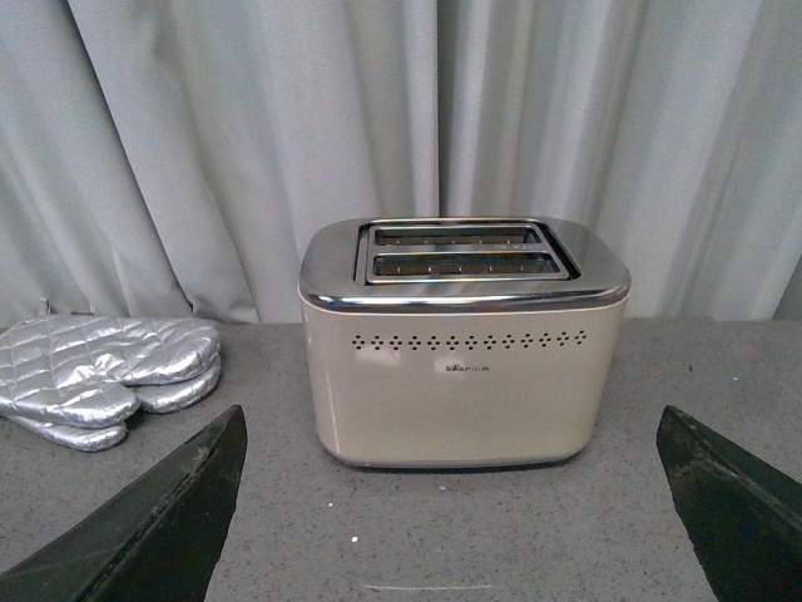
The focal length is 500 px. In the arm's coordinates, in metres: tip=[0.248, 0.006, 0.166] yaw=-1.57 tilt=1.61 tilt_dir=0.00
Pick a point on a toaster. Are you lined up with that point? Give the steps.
Toaster: pixel (464, 332)
Going straight down, the gripper lands: below the picture
Gap right in the picture ~ 0.032 m
Gap up in the picture ~ 0.222 m
Picture right, in the arm's axes = (cos(yaw), sin(yaw)) = (cos(-1.57), sin(-1.57)) = (0.001, -1.000)
Picture up, in the arm's axes = (-sin(yaw), cos(yaw)) = (1.000, 0.001)
Move = gap right * picture right + gap up * picture up = 0.032 * (0.001, -1.000) + 0.222 * (1.000, 0.001) = (0.222, -0.032) m
Goal = tip + move = (0.248, 0.006) + (0.222, -0.032) = (0.470, -0.026) m
Length of the move = sqrt(0.222**2 + (-0.032)**2) = 0.224 m
Lined up (within 0.02 m)? 0.224 >= 0.02, so no
